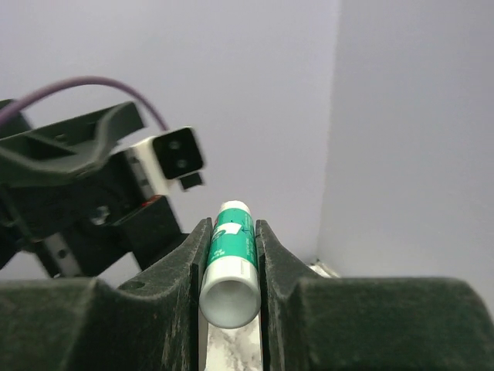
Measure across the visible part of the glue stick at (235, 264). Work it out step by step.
Real size ≈ 1.8 cm
Edges: (207, 264), (256, 264)
Apparent size = 256 - 207 = 49 px
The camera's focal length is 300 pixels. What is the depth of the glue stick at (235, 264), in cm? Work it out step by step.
Depth = focal length · real size / apparent size = 300 · 1.8 / 49 = 11.0 cm
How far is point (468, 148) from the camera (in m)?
0.473
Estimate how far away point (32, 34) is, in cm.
48.9
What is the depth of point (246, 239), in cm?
12.2
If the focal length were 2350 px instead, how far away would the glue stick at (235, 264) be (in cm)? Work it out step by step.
Depth = focal length · real size / apparent size = 2350 · 1.8 / 49 = 86.3 cm
